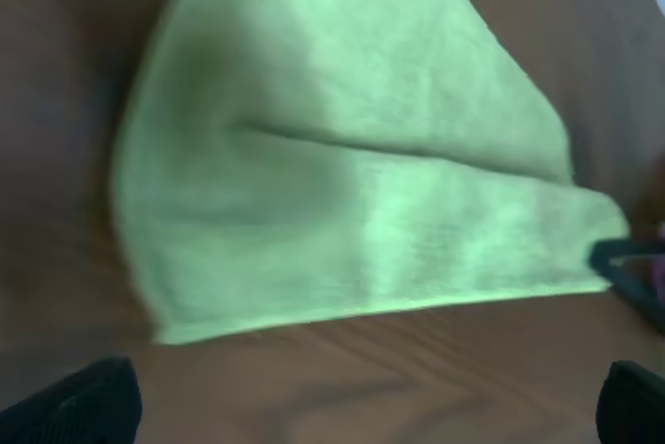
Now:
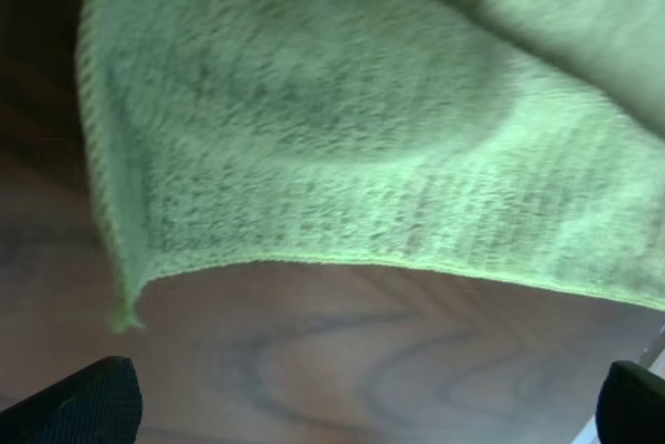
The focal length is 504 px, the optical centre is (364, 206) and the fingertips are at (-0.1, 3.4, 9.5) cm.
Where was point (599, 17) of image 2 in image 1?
[433, 123]
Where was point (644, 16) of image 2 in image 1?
[471, 113]
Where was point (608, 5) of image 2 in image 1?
[436, 115]
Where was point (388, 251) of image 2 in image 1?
[345, 305]
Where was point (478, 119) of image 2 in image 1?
[359, 198]
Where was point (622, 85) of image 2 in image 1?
[480, 155]
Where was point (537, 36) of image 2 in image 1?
[391, 144]
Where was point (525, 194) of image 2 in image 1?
[425, 237]
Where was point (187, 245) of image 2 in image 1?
[201, 320]
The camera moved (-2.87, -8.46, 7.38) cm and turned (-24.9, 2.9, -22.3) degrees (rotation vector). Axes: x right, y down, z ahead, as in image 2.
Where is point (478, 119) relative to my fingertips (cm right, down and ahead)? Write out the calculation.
Same point in image 1: (359, 198)
Lens distortion: small
Without the rotation = (359, 198) rotated by (24.9, -2.9, 22.3) degrees = (382, -39)
Disparity in y = -39 - 119 = -158 px
Pixels from centre = -39 - 206 = -245 px
Depth = (focal length * move down - pixels from centre * move ahead) / disparity = (504 * (-8.46) - (-245) * 7.38) / (-158) = (-4263.84 - (-1808.1)) / (-158) = -2455.74 / (-158) = 15.5 cm
Right of the camera = (x - centre x) * depth / focal length = (478 - 364) * 15.5 / 504 = 3.5 cm
Down from the camera = (y - centre y) * depth / focal length = (119 - 206) * 15.5 / 504 = -2.7 cm
From the fingertips = (right, down, depth) - fingertips = (3.5, -2.7, 15.5) - (-0.1, 3.4, 9.5) = (3.6, -6.1, 6.0) cm
Between the fingers? no
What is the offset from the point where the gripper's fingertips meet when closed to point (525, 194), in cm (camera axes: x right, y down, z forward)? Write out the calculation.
Same point in image 1: (425, 237)
Lens distortion: small
Without the rotation = (425, 237) rotated by (24.9, -2.9, 22.3) degrees = (430, 33)
Disparity in y = 33 - 194 = -161 px
Pixels from centre = 33 - 206 = -173 px
Depth = (focal length * move down - pixels from centre * move ahead) / disparity = (504 * (-8.46) - (-173) * 7.38) / (-161) = (-4263.84 - (-1276.74)) / (-161) = -2987.1 / (-161) = 18.6 cm
Right of the camera = (x - centre x) * depth / focal length = (525 - 364) * 18.6 / 504 = 5.9 cm
Down from the camera = (y - centre y) * depth / focal length = (194 - 206) * 18.6 / 504 = -0.4 cm
From the fingertips = (right, down, depth) - fingertips = (5.9, -0.4, 18.6) - (-0.1, 3.4, 9.5) = (6.0, -3.8, 9.1) cm
Between the fingers? no
